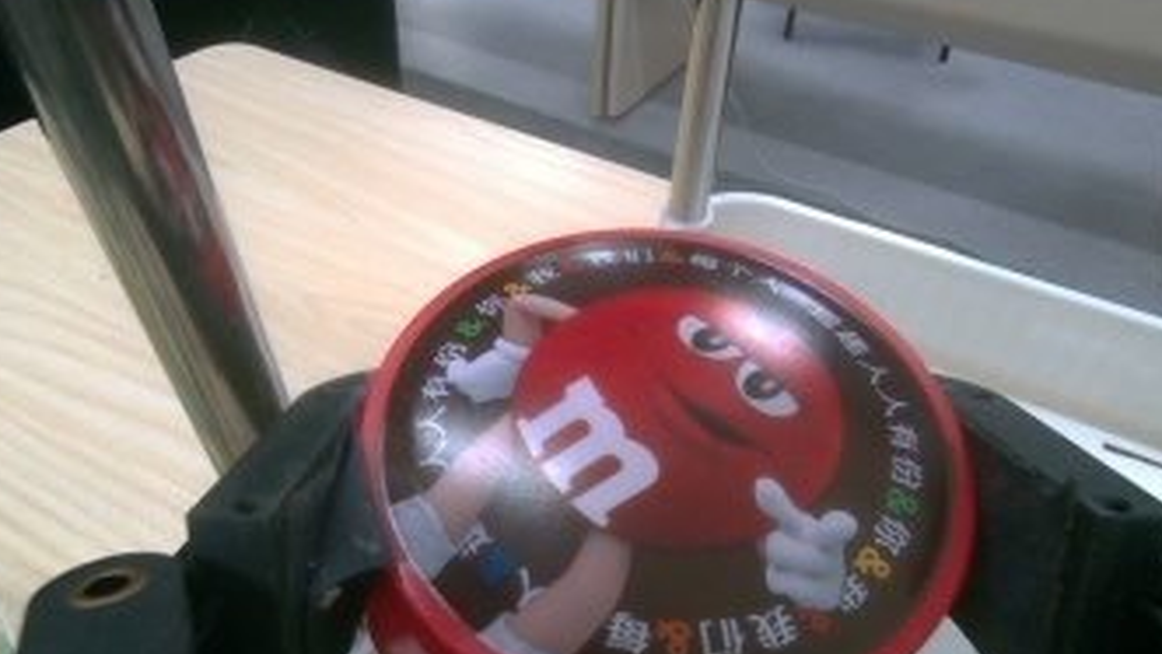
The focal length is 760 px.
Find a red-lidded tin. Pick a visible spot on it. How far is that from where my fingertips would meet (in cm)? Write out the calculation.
Where the fingertips would meet: at (633, 411), depth ≈ 11.2 cm
Red-lidded tin: at (663, 445), depth ≈ 7.9 cm
Ahead = object depth - fingertip depth = 7.9 - 11.2 = -3.3 cm
Right of the fingertips ≈ 0.1 cm
Down from the fingertips ≈ 0.2 cm
Distance = √(ahead² + right² + down²) = √((-3.3)² + 0.1² + 0.2²) = 3.3 cm
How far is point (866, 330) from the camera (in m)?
0.093
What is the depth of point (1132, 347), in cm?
21.8
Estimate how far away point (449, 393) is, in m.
0.084
